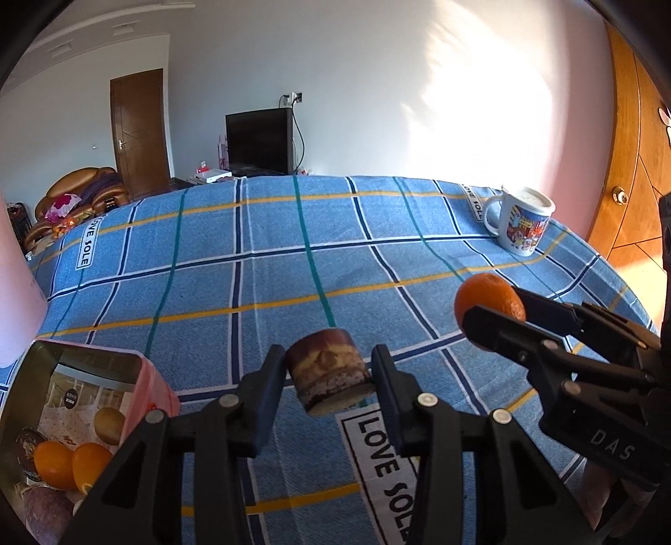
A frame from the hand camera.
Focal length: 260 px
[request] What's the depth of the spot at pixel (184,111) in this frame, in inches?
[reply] approx. 92.9 in
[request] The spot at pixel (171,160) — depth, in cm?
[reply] approx. 322.1 cm
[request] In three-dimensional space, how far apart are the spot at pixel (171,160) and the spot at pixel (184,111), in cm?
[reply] approx. 111.3 cm
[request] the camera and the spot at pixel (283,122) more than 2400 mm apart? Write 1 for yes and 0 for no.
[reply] 0
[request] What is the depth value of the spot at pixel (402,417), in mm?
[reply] approx. 71 mm
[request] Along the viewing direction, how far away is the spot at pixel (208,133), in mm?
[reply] approx. 2169 mm
